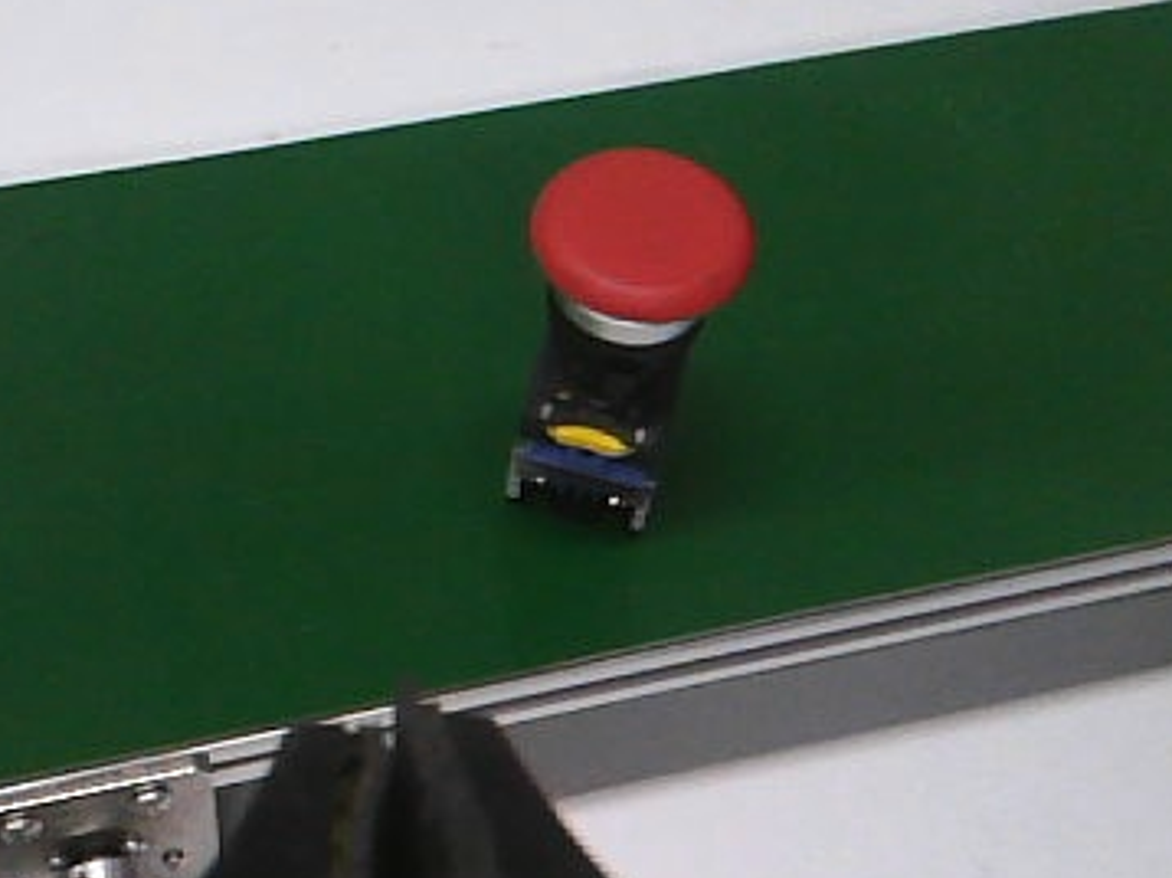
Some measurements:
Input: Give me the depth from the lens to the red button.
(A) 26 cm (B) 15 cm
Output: A
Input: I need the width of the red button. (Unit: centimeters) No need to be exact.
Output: 4 cm.
